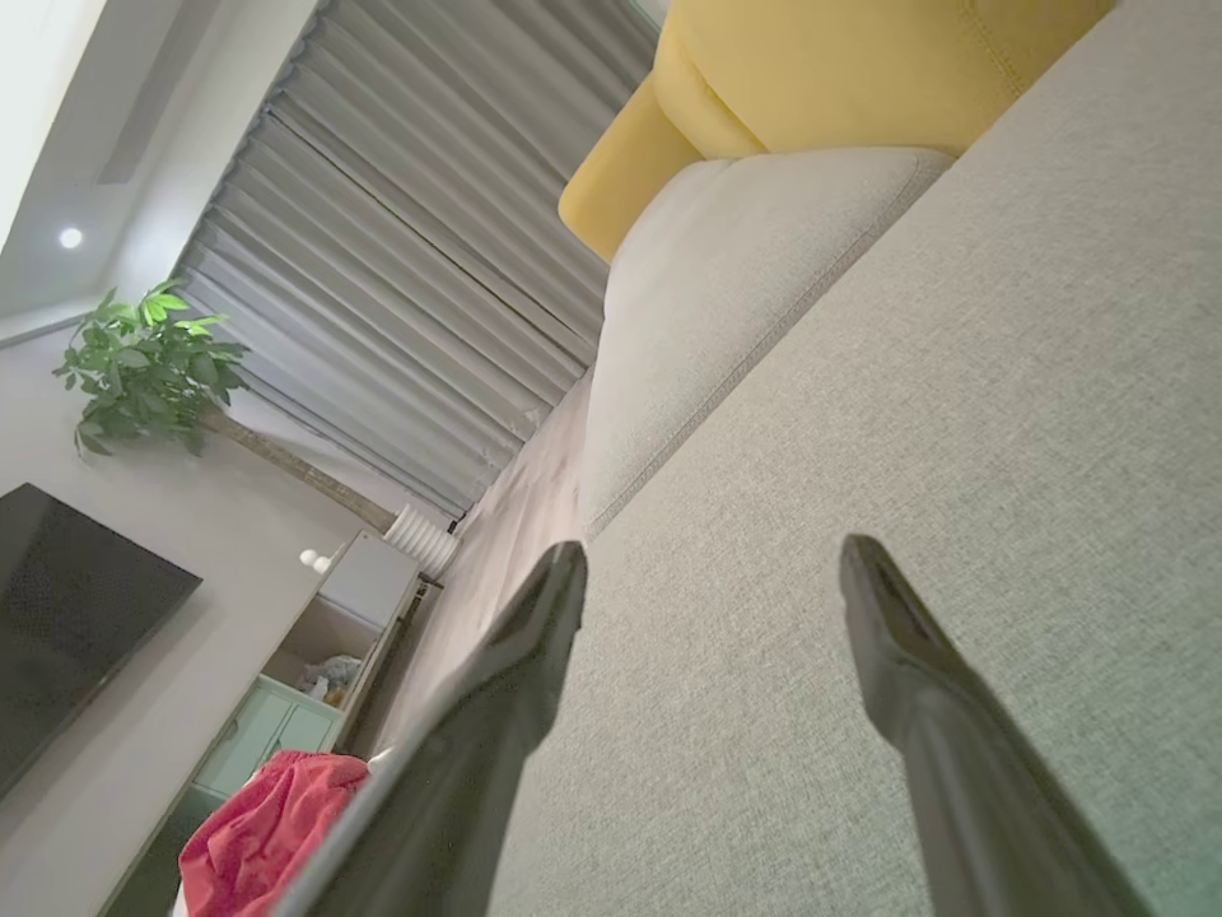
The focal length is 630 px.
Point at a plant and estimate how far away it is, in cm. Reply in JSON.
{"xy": [148, 369], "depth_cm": 274.5}
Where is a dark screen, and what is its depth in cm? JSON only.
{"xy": [10, 650], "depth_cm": 191.3}
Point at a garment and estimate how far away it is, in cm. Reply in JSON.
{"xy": [262, 828], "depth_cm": 43.8}
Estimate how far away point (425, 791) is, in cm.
6.4
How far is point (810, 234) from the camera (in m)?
0.63
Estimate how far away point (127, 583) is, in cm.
234.4
